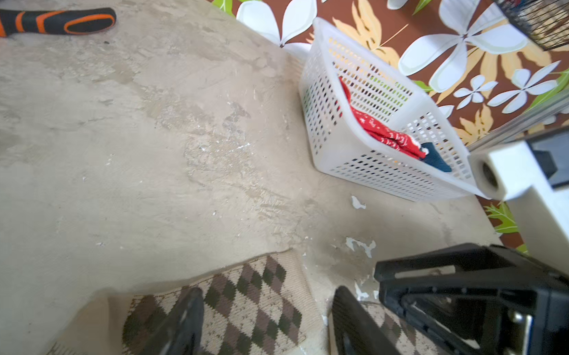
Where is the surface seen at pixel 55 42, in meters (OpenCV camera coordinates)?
(-0.232, -0.128, 0.216)

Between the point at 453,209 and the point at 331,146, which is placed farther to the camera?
the point at 453,209

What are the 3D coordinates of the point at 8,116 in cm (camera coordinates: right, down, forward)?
(-21.7, -4.5, 16.7)

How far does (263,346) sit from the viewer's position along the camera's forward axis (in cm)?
19.4

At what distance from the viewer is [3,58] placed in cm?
18.3

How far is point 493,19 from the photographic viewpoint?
0.51 m

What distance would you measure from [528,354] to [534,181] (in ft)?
0.29

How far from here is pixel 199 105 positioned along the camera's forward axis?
28.3cm

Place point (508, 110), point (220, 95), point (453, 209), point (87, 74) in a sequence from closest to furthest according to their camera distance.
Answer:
point (87, 74), point (220, 95), point (453, 209), point (508, 110)

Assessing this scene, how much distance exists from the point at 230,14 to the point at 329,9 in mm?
212

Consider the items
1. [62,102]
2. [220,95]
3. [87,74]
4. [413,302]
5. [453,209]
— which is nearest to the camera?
[413,302]

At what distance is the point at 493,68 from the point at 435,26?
8.58 inches

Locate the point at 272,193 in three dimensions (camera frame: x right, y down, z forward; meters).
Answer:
(-0.015, 0.018, 0.280)

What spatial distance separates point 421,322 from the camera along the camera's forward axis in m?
0.15

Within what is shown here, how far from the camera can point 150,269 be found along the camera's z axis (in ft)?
0.56

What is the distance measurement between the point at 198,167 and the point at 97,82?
0.422 ft

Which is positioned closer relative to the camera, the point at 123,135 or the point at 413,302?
the point at 413,302

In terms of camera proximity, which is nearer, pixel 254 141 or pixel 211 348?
pixel 211 348

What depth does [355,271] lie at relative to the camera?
0.965ft

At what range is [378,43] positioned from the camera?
54.4cm

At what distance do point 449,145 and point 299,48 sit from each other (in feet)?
1.25

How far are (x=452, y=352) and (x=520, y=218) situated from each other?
9.4 cm

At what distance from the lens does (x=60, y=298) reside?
13.8cm
